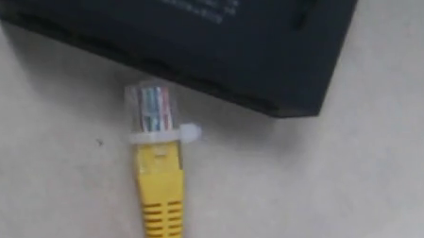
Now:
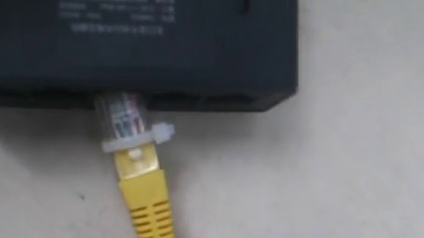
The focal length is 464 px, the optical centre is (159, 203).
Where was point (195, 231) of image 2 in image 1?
[190, 216]
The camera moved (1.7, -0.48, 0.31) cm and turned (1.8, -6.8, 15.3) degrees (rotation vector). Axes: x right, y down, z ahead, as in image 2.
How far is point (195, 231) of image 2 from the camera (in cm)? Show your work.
Match in image 1: (190, 216)
Lens distortion: small
Corrected for the turn = (190, 216) rotated by (-1.8, 6.8, -15.3) degrees = (250, 215)
Parallax in x = 250 − 195 = 55 px
Pixels from centre = 250 − 159 = 91 px
Depth = (focal length × move right − pixels from centre × move ahead) ÷ parallax = (464 × 1.7 − 91 × 0.31) ÷ 55 = (788.8 − 28.21) ÷ 55 = 760.59 ÷ 55 = 13.8 cm
